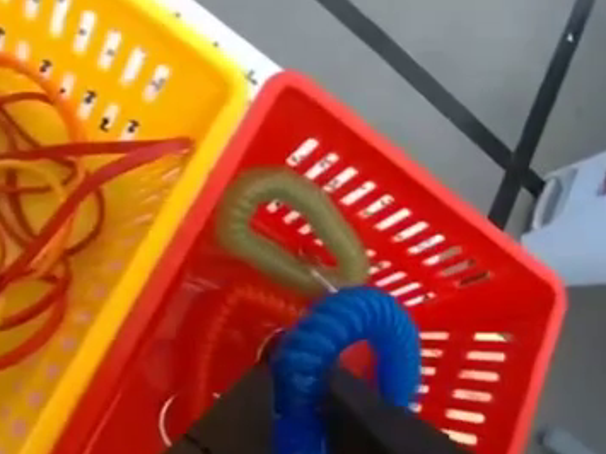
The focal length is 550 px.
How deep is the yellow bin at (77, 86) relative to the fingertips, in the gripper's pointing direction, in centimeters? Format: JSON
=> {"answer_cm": 6.9}
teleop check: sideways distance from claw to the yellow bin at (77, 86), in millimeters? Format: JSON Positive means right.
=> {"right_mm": -60}
